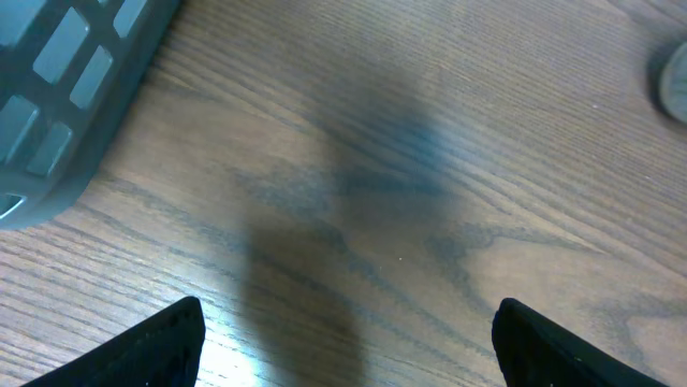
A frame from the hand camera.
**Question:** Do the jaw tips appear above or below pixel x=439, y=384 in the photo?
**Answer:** above

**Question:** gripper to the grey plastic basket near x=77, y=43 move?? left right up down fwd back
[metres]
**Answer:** 0.101 to the left, 0.066 up, 0.072 forward

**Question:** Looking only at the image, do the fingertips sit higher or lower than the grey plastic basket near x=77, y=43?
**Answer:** lower

